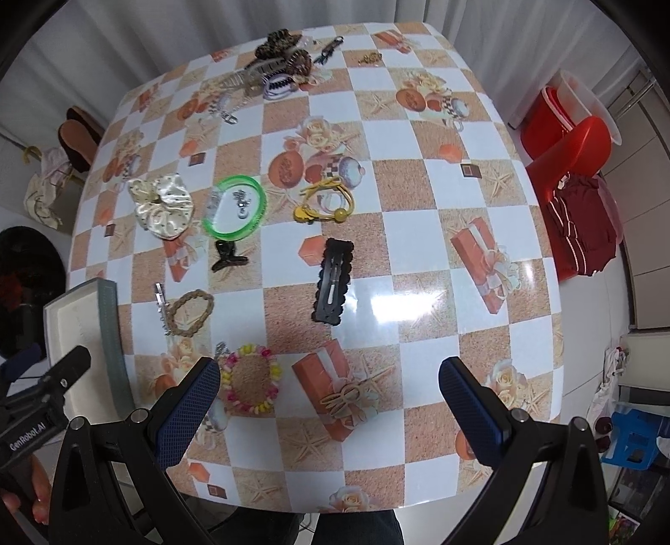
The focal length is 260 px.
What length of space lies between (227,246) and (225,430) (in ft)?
0.652

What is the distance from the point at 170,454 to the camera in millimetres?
57

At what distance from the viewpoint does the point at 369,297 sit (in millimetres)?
247

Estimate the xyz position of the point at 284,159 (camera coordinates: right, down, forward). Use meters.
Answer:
(-0.059, -0.134, 0.282)

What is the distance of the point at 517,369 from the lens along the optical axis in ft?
0.712

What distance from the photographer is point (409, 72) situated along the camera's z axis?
308 mm

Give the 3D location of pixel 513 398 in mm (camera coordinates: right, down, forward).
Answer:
(198, 135, 210)

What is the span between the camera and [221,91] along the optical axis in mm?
323

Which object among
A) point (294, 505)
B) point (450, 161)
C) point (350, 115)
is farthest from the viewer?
point (350, 115)

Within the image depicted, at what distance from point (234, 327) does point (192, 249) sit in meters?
0.106

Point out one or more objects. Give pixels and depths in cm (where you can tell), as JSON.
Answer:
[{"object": "dark red garment", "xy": [584, 222]}, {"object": "checked oilcloth", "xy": [420, 251], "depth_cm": 25.3}, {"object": "yellow hair tie", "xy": [325, 205]}, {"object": "black snap clip", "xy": [333, 281], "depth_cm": 24.4}, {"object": "colourful bead bracelet", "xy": [251, 380]}]

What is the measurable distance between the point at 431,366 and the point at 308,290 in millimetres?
143

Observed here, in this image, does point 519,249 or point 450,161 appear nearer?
point 519,249

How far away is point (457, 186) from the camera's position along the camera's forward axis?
26.4cm

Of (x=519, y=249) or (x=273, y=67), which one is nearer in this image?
(x=519, y=249)

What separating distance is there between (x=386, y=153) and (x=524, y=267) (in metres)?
0.206

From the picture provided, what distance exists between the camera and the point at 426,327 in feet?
0.780

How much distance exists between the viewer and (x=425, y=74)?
304 mm
